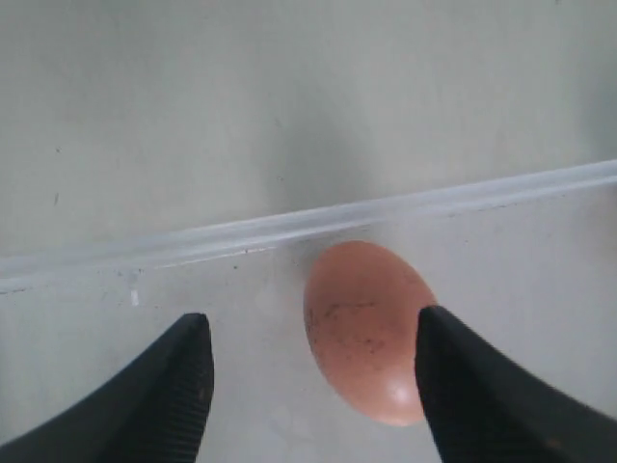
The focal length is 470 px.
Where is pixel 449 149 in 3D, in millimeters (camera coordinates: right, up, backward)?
(59, 27, -198)

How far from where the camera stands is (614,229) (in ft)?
0.68

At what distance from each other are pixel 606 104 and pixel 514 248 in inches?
3.15

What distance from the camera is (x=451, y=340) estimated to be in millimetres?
97

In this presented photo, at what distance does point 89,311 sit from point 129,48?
0.10 m

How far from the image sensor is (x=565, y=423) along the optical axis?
69 mm

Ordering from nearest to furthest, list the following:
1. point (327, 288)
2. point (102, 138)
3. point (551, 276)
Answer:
point (327, 288) → point (102, 138) → point (551, 276)

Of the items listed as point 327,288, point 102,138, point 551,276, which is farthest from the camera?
point 551,276

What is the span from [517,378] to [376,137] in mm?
125

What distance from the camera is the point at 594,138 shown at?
0.21 m

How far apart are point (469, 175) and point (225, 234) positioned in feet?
0.34

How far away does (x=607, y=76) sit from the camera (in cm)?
21.5

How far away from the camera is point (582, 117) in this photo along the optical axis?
0.21m

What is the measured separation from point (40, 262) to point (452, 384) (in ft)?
0.47

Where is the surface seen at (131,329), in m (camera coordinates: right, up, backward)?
(-0.062, -0.041, -0.170)

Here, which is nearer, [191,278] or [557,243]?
[191,278]

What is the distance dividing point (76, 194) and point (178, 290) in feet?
0.16

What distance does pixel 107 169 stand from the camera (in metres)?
0.17

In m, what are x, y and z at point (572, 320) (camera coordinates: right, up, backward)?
(0.111, -0.044, -0.200)

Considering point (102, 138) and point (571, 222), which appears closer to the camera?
point (102, 138)

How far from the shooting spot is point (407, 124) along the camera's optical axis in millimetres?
196

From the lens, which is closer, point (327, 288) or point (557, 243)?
point (327, 288)

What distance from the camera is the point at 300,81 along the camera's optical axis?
190 millimetres
